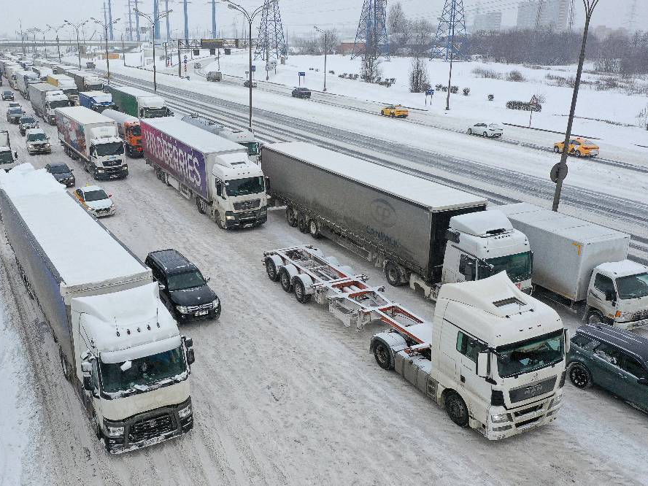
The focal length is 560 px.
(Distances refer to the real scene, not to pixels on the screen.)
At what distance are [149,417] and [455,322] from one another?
22.3ft

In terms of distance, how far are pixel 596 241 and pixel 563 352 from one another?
650 cm

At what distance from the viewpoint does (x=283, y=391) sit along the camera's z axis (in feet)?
46.1

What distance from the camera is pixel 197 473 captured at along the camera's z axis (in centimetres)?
1125

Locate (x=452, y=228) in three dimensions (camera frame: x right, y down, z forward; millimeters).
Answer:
(4018, -470, 17631)

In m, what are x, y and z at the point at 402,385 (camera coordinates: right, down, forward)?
(2.01, 3.66, 14.40)

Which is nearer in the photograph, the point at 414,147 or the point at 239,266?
the point at 239,266

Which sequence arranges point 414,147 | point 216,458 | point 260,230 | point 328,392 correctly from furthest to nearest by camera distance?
1. point 414,147
2. point 260,230
3. point 328,392
4. point 216,458

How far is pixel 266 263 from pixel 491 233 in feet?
27.0

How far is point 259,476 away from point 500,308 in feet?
19.9

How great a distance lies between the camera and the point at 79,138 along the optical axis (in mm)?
35699

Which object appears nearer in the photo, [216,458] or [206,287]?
[216,458]

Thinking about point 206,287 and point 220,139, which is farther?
point 220,139

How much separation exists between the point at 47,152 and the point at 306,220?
1009 inches

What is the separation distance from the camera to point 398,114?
61555 mm

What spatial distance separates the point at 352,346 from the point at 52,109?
47.2m

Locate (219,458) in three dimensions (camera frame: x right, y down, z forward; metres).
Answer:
(-2.20, 4.53, 11.69)

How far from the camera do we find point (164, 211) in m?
28.5

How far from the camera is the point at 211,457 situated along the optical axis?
38.5 feet

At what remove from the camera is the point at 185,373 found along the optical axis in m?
11.5

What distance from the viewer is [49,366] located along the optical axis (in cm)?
1483

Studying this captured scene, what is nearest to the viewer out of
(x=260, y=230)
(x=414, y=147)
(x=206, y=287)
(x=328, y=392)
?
(x=328, y=392)

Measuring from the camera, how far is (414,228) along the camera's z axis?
18561mm
